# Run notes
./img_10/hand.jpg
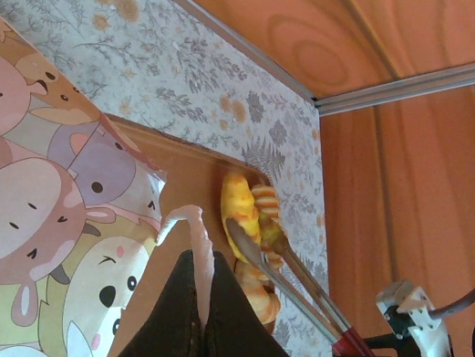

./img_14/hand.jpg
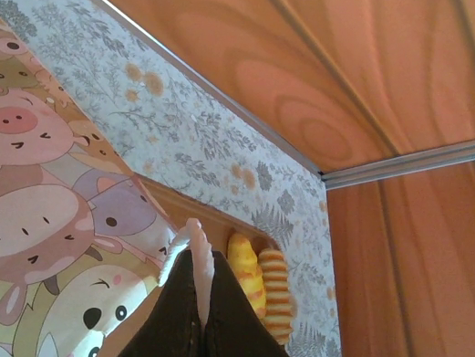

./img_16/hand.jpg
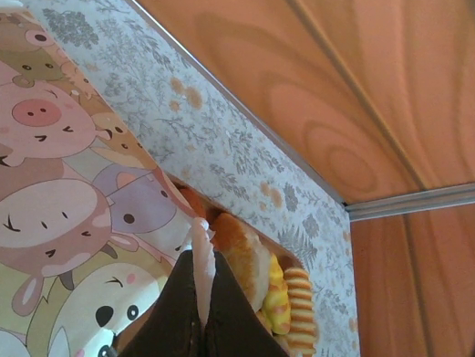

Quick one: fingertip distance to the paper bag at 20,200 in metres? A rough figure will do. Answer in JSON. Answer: {"value_m": 0.12}
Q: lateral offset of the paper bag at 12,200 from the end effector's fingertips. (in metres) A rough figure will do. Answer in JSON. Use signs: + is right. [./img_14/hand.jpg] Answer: {"right_m": -0.09}
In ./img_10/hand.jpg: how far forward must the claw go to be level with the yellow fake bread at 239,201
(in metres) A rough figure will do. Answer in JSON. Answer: {"value_m": 0.35}
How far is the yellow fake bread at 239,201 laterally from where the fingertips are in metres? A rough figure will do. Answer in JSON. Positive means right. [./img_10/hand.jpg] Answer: {"right_m": 0.06}
